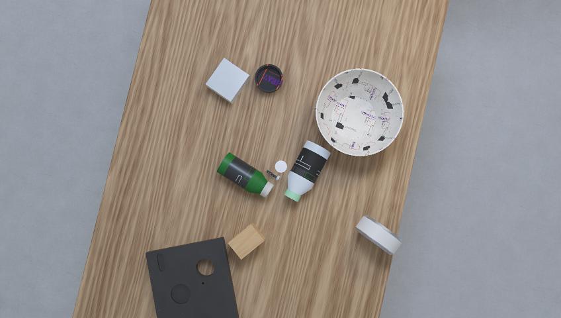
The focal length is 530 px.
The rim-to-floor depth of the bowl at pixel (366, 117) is 3.2 inches.
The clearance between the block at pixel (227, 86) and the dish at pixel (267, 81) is 0.4 inches.
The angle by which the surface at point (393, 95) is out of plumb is 15 degrees.
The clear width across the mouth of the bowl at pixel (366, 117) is 6.1 inches.
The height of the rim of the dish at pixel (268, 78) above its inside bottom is 0.7 inches.
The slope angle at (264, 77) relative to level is 0 degrees.
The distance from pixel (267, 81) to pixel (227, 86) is 3.2 inches.
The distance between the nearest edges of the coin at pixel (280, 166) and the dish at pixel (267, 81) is 5.2 inches.
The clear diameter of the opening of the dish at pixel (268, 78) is 1.9 inches.
